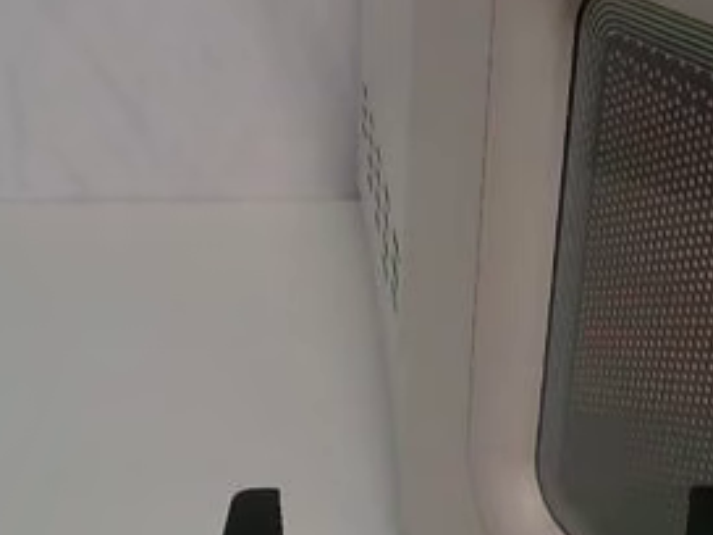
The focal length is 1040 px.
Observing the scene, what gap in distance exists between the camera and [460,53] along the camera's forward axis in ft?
0.745

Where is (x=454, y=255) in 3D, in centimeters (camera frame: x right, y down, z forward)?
(2.4, -0.3, 25.0)

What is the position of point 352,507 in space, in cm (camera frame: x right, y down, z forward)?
(-0.1, 8.2, 36.8)

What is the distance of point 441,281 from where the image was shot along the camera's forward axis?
10.11 inches

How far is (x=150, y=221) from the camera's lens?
0.552 metres

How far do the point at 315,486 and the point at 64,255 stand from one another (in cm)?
20.8

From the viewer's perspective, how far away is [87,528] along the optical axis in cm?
36.0

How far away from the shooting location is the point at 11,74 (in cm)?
53.9

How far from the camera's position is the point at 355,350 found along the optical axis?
45.2 centimetres

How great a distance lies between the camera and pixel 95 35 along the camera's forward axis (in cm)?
53.1

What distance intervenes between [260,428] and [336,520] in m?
0.057

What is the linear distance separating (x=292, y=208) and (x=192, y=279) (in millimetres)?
86

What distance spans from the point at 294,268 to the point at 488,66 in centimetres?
30.2

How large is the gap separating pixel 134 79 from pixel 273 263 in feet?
0.410

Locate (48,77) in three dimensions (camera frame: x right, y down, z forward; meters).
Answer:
(-0.159, -0.099, 0.541)

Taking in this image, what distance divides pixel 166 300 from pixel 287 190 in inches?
4.70

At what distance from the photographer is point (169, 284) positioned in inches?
19.54

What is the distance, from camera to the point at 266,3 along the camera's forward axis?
0.527m

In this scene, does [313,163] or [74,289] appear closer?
[74,289]
